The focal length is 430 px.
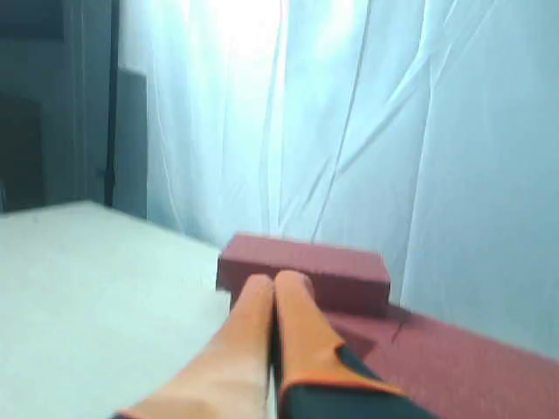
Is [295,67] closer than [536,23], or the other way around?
[536,23]

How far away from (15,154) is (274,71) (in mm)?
794

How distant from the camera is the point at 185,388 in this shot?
0.215 ft

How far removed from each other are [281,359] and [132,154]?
100.0cm

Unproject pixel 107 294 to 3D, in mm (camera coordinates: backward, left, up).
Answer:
(-620, 244, -148)

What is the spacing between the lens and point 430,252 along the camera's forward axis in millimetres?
693

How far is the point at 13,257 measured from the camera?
2.305ft

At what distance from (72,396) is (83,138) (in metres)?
0.796

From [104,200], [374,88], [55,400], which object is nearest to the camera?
[55,400]

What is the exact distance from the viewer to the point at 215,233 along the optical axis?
918 millimetres

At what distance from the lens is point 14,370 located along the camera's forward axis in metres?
0.452

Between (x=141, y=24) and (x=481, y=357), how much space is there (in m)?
0.873

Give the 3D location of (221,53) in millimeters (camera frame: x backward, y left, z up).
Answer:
(-828, 109, 264)

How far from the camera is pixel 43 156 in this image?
1.173m

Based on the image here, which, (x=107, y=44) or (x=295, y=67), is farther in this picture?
(x=107, y=44)

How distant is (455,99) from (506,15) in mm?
123

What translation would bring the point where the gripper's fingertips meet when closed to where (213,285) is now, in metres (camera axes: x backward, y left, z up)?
(-0.558, 0.101, -0.117)

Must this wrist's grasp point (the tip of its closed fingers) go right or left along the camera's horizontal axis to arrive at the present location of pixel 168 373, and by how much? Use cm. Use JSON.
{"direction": "left", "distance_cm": 12.0}

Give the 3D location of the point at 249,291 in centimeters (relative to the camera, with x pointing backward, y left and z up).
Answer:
(-10.2, 0.7, -2.4)

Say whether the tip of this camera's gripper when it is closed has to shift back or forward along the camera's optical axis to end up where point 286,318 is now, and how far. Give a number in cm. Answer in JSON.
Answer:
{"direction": "back", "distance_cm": 2.9}

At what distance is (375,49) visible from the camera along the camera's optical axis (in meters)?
0.674

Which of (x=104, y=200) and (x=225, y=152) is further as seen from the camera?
(x=104, y=200)

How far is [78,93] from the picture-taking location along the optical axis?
105.9cm

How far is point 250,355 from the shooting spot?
0.076m

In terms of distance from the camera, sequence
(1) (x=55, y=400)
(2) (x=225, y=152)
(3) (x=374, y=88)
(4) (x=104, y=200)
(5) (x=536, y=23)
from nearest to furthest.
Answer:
(1) (x=55, y=400), (5) (x=536, y=23), (3) (x=374, y=88), (2) (x=225, y=152), (4) (x=104, y=200)

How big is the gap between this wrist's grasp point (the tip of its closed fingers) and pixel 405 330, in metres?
0.452

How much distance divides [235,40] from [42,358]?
59.6 centimetres
